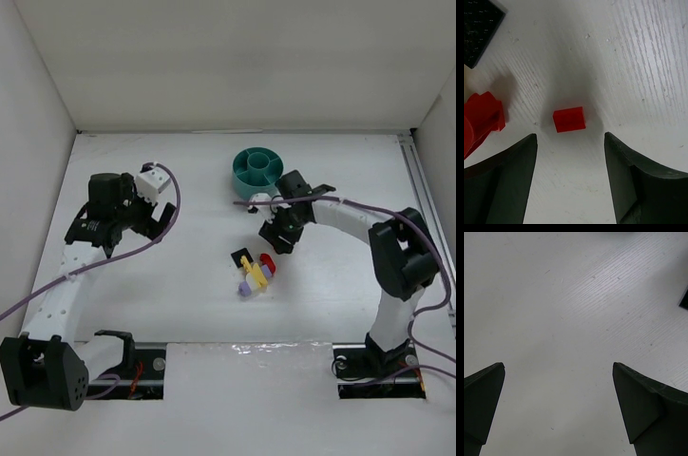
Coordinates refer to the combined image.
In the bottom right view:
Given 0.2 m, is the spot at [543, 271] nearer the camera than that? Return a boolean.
false

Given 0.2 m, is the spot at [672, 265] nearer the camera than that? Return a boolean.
false

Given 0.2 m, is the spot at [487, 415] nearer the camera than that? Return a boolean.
true

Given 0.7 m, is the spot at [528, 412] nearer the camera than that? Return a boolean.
true

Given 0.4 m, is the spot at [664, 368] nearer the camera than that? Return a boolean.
true

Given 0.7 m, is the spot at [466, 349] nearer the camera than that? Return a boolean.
true

